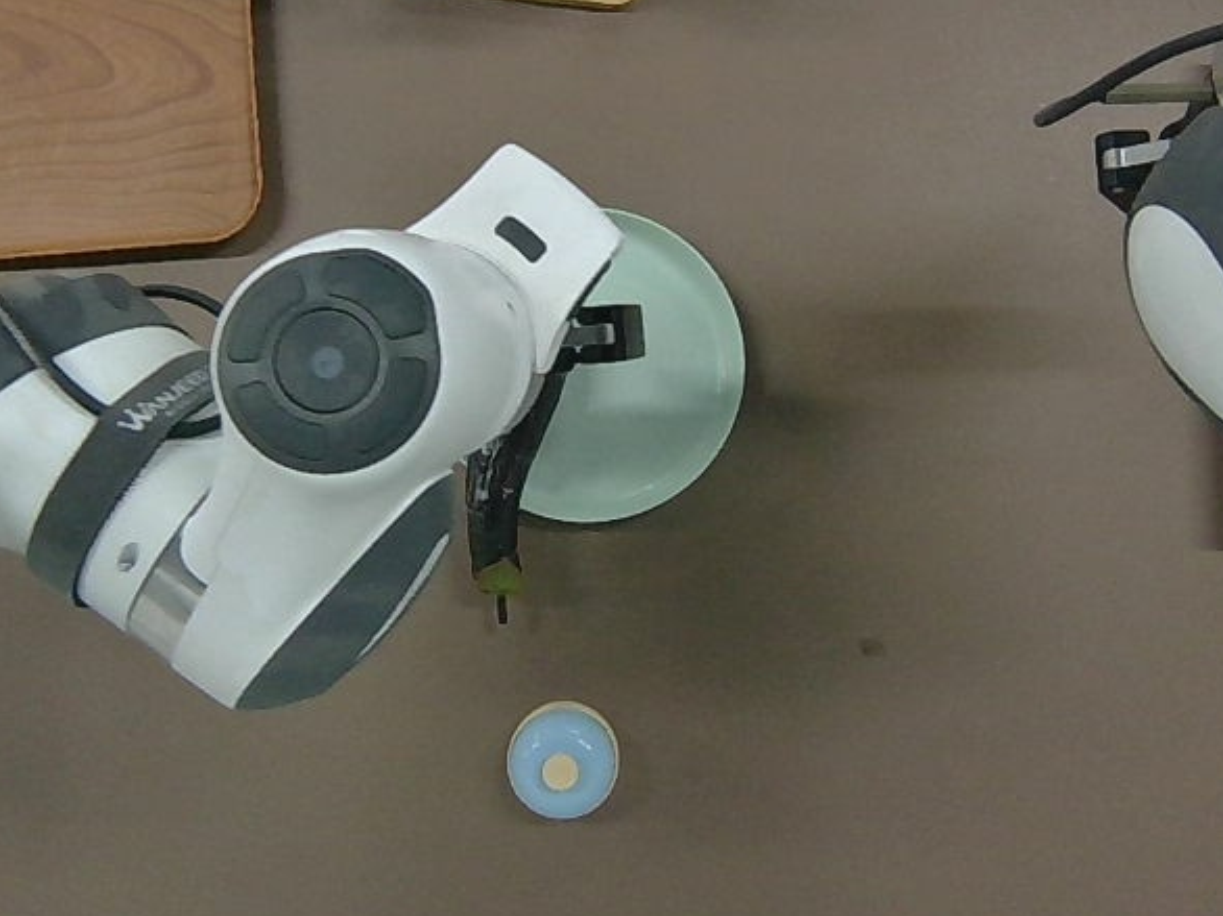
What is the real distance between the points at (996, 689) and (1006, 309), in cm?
22.4
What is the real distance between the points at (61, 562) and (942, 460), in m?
0.523
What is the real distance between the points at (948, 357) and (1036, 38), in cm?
20.5
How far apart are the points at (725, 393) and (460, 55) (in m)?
0.261
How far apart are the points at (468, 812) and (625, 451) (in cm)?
22.7
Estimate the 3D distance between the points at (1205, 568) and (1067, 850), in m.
0.182
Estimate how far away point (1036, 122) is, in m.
0.873
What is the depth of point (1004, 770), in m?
0.836
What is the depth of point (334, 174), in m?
0.863
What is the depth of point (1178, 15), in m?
0.876
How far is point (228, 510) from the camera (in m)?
0.460
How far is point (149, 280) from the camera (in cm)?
85.2
